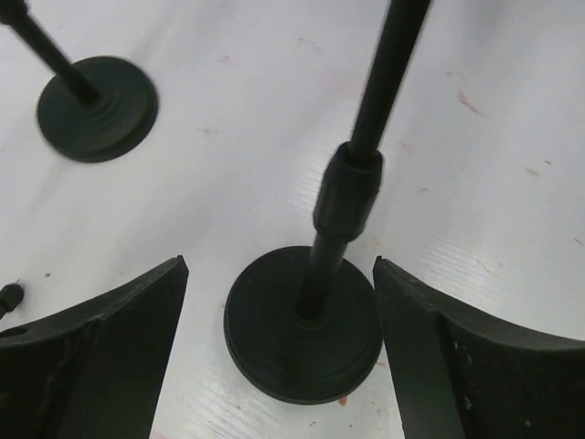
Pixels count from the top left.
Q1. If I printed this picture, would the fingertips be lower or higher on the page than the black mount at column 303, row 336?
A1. In the picture, the fingertips appear higher than the black mount at column 303, row 336.

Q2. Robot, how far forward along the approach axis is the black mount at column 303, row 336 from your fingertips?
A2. Roughly 0.8 in ahead of the tips.

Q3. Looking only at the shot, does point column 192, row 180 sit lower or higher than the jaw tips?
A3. In the shot, point column 192, row 180 appears higher than the jaw tips.

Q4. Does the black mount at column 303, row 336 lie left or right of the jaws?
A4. right

